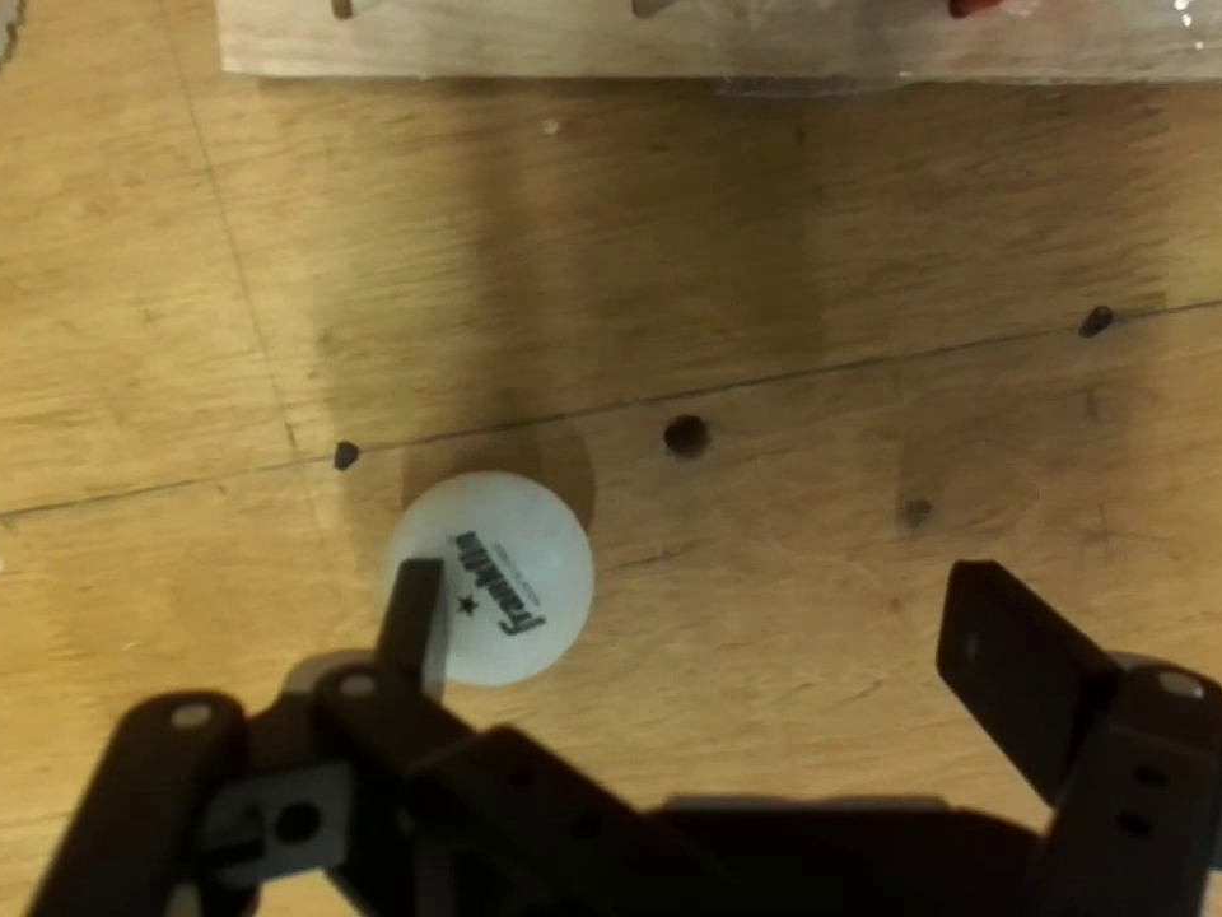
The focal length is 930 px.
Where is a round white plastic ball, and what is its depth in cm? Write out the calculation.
Pixel: (517, 575)
Opposite edges: (430, 488), (557, 658)
Size in the image = √((557 − 430)² + (658 − 488)²) = 212 px
Actual size ≈ 3.9 cm
Depth = focal length × actual size ÷ size in the image = 930 × 3.9 ÷ 212 = 17.1 cm
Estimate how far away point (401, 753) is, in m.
0.100
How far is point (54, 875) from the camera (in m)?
0.084
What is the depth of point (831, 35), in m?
0.147
